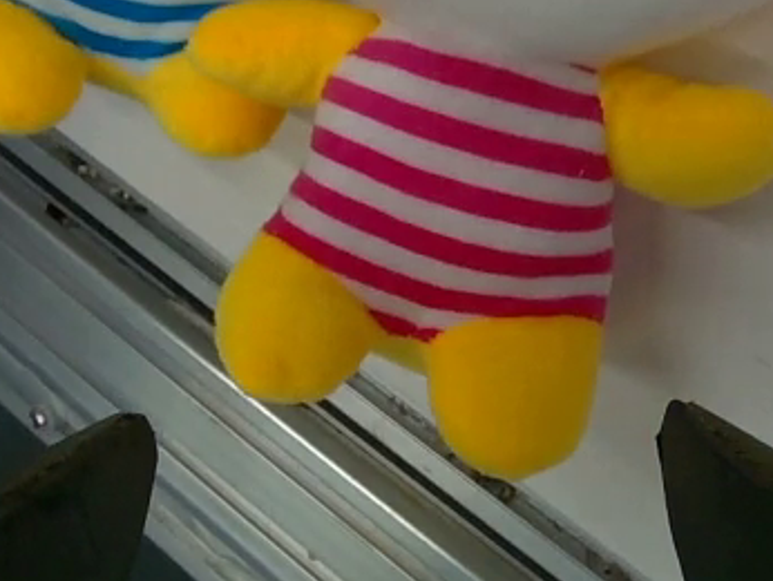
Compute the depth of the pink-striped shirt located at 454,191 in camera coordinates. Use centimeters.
19.1
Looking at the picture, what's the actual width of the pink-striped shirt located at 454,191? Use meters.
0.071
